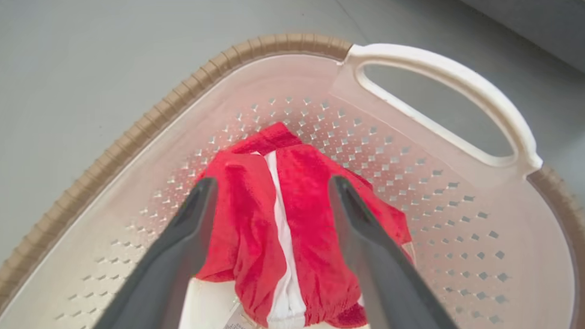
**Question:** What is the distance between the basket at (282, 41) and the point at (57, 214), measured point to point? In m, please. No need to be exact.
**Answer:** 0.14

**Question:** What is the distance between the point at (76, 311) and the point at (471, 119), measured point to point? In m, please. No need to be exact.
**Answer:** 0.39

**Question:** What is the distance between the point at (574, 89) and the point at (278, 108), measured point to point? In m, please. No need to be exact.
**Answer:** 0.37

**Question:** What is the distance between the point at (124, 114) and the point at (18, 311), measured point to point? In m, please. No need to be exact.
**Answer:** 0.23

